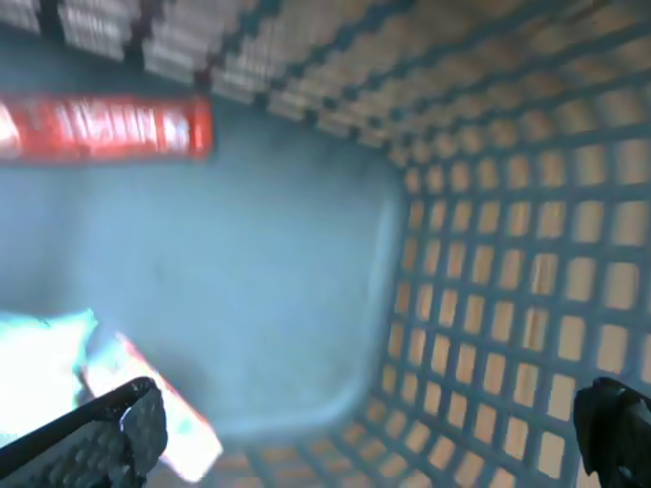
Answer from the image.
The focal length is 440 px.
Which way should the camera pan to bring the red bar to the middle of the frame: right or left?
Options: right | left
left
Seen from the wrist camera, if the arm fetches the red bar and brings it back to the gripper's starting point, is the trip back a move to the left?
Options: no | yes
no
